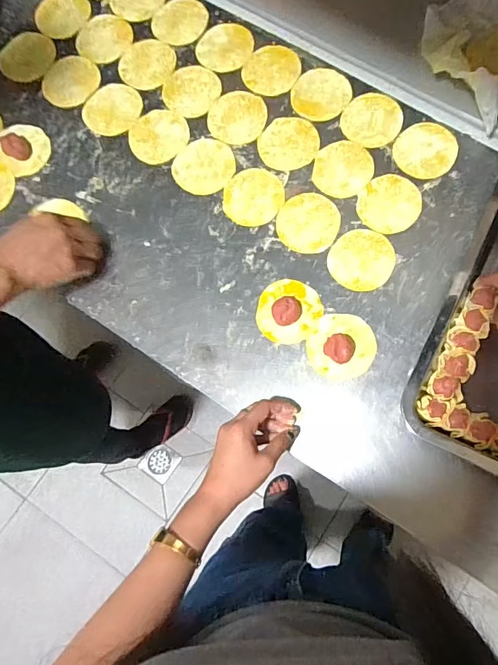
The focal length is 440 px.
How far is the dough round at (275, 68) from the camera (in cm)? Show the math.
Edges: (240, 71), (301, 71)
Real size ≈ 8.9 cm
Size in pixels = 301 − 240 = 61 px
Distance = focal length × real size ÷ size in pixels = 440 × 8.9 ÷ 61 = 64.2 cm
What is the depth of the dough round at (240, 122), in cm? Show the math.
Edges: (206, 119), (267, 119)
Real size ≈ 8.6 cm
Size in pixels = 267 − 206 = 61 px
Distance = focal length × real size ÷ size in pixels = 440 × 8.6 ÷ 61 = 62.0 cm
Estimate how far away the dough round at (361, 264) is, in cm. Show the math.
Edges: (326, 260), (396, 260)
Real size ≈ 9.1 cm
Size in pixels = 396 − 326 = 70 px
Distance = focal length × real size ÷ size in pixels = 440 × 9.1 ÷ 70 = 57.2 cm
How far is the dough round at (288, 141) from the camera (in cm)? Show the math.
Edges: (256, 145), (320, 145)
Real size ≈ 8.9 cm
Size in pixels = 320 − 256 = 64 px
Distance = focal length × real size ÷ size in pixels = 440 × 8.9 ÷ 64 = 61.2 cm
